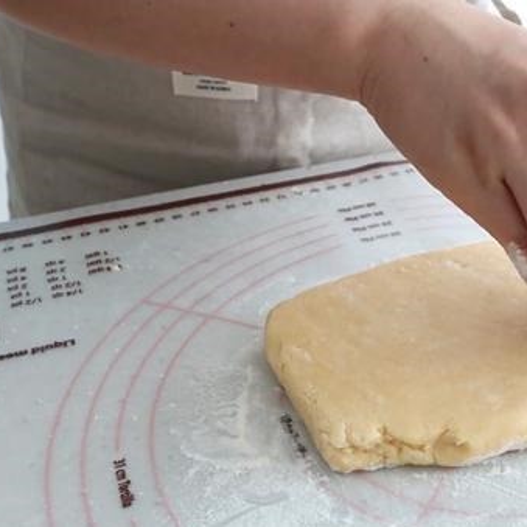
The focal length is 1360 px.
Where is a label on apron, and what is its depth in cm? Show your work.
Location: (212, 87)
Edge pixels: (171, 81), (255, 94)
Span in pixels = √((255 − 171)² + (94 − 81)²) = 85 px
Actual span ≈ 4.5 cm
Distance from the camera = focal length × actual span / span in pixels = 1360 × 4.5 / 85 = 72.0 cm
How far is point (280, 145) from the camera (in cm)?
76.5
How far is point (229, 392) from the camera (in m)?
0.592
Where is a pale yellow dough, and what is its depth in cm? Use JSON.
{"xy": [446, 364], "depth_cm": 58.3}
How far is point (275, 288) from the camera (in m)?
0.666
